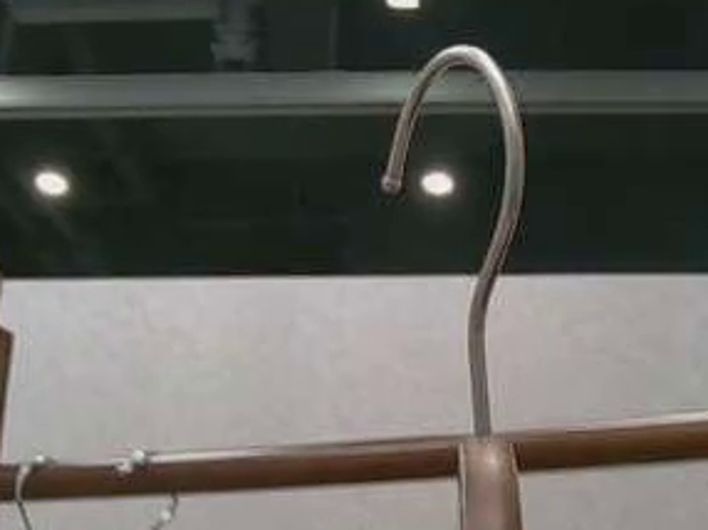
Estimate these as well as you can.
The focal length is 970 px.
Q: From this vantage point, how far off is the bar at (696, 434)?
(a) 0.5 meters
(b) 0.2 meters
(c) 2.3 meters
(d) 1.1 meters
A: (a) 0.5 meters
Q: Distance between the bar at (696, 434) and the spot at (592, 516) please
(a) 1.7 meters
(b) 2.7 meters
A: (a) 1.7 meters
Q: Distance from the spot at (45, 191) to the spot at (164, 392)?
(a) 0.9 meters
(b) 1.6 meters
(c) 3.0 meters
A: (c) 3.0 meters
Q: Need depth of the spot at (644, 518) from the camera.
(a) 2.1 meters
(b) 3.2 meters
A: (a) 2.1 meters
Q: Depth reading at the spot at (45, 191)?
(a) 2.8 meters
(b) 5.0 meters
A: (b) 5.0 meters
Q: depth from camera for the spot at (689, 199)
(a) 2.7 meters
(b) 1.8 meters
(c) 1.2 meters
(d) 4.2 meters
A: (d) 4.2 meters
Q: What distance separates the spot at (625, 8) from the spot at (644, 518)?
(a) 1.7 meters
(b) 3.2 meters
A: (b) 3.2 meters
Q: The spot at (625, 8): how much farther than the spot at (164, 392)?
(a) 2.3 meters
(b) 3.5 meters
A: (a) 2.3 meters
